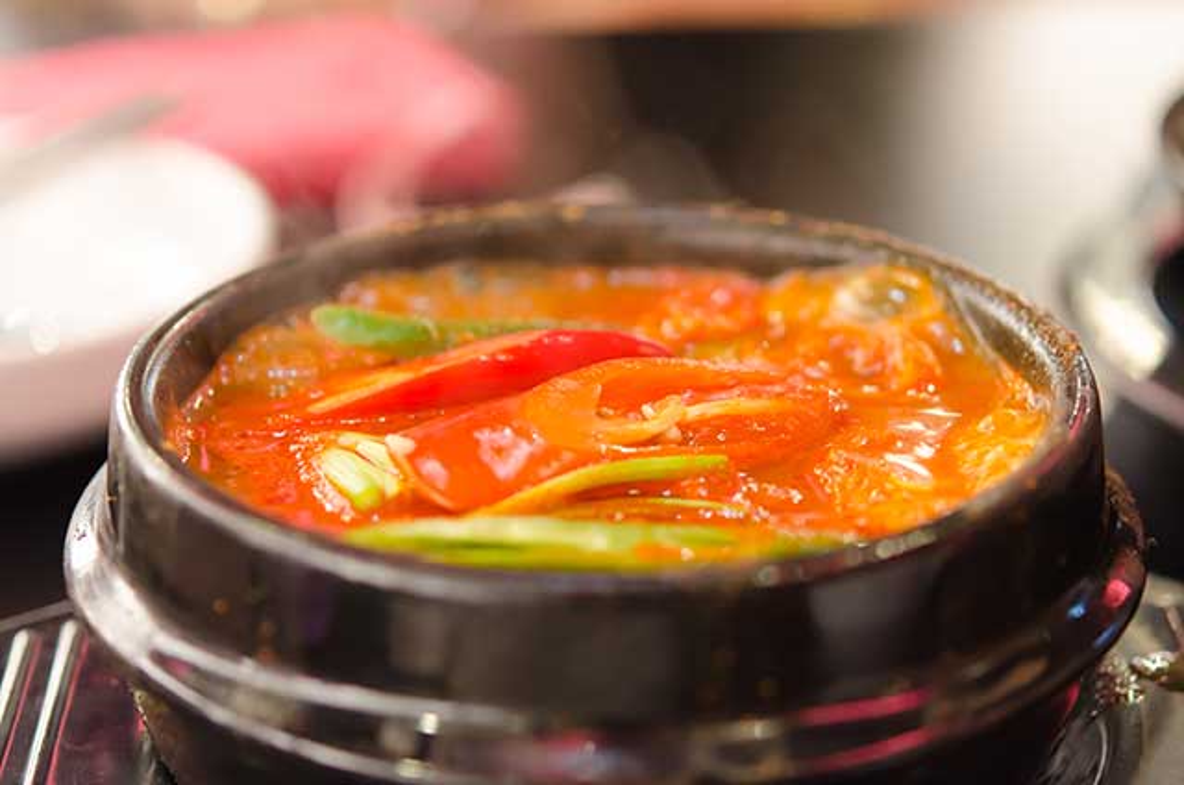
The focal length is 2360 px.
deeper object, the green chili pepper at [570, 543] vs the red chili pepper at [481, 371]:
red chili pepper
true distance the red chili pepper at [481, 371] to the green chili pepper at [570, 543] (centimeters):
6.9
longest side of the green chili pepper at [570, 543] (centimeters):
7.4
